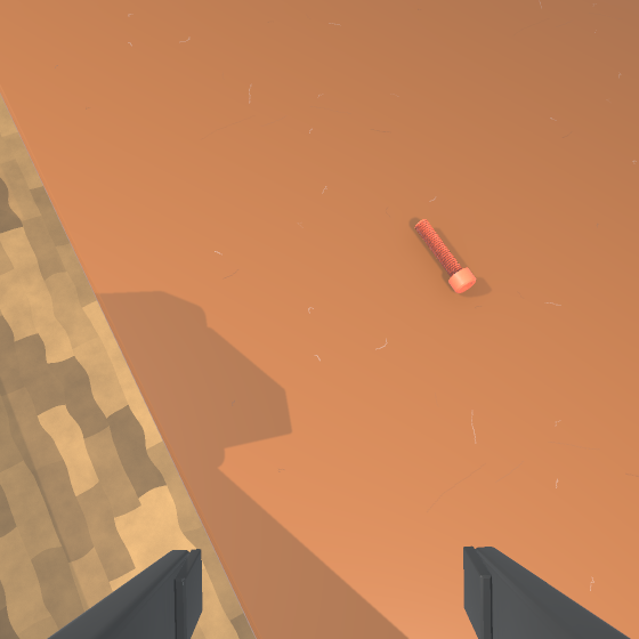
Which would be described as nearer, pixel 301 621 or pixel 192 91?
pixel 301 621

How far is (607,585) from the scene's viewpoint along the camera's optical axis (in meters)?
0.265

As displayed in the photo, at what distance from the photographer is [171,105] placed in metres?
0.357

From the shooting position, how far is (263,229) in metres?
0.326

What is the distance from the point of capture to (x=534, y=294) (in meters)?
0.328

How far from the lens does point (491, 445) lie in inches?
11.32

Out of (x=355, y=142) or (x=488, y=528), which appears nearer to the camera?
(x=488, y=528)

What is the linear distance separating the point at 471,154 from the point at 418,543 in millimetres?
227

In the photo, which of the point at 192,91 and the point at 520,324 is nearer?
the point at 520,324

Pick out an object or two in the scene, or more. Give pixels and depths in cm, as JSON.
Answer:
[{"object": "bolt", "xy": [446, 258], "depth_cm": 32.0}]

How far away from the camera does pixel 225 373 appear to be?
0.944 ft

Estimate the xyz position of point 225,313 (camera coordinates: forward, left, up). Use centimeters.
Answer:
(30.2, 4.6, 0.3)

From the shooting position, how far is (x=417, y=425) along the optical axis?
0.944 ft

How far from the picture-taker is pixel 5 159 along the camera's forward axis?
129.7cm

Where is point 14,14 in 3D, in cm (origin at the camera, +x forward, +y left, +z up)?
(37.5, 18.7, 18.7)

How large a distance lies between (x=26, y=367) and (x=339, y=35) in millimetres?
928

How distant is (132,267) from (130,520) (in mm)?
818

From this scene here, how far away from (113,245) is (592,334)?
25.3 cm
